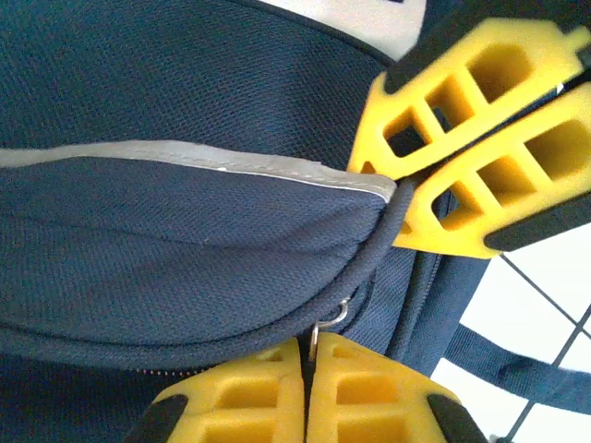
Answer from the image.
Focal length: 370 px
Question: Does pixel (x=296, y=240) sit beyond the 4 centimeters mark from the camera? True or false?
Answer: true

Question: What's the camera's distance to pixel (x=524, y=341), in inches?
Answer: 8.6

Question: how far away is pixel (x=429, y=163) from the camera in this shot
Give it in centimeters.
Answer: 9.0

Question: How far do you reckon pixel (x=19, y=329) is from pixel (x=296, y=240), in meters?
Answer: 0.061

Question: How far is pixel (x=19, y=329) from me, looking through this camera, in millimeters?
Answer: 74

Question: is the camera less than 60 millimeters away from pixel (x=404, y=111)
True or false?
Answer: false

